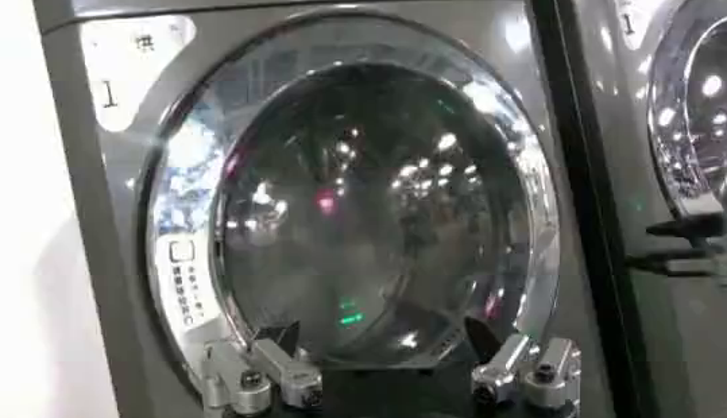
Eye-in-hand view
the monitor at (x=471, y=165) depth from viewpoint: Can't see any monitor.
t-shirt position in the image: Not in this picture.
depth of the door at (x=352, y=202): 0.598 metres.
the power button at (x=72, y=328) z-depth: Not visible.
